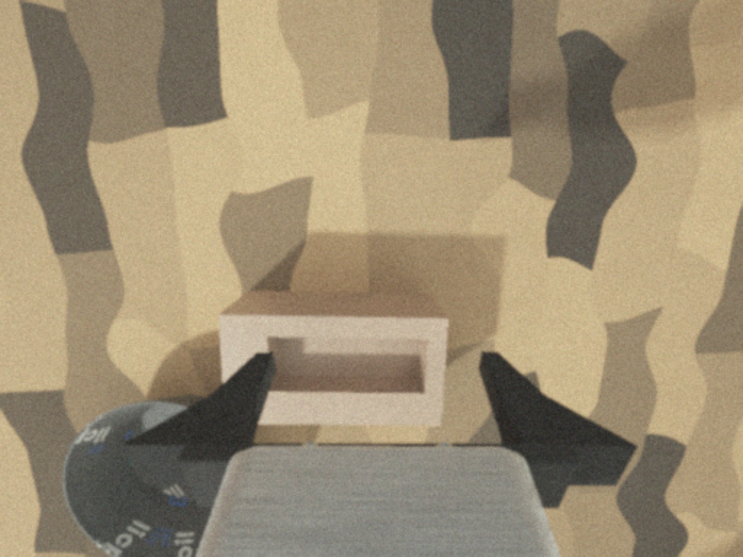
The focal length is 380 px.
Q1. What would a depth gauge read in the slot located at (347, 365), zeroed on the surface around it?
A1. 0.023 meters

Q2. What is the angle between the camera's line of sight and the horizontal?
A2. 79 deg

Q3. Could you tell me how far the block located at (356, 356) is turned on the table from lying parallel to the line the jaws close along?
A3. 2 deg

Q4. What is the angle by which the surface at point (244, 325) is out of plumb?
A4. 90 deg

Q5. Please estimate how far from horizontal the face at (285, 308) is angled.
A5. 89 deg

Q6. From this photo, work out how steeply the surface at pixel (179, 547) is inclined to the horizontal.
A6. 67 deg

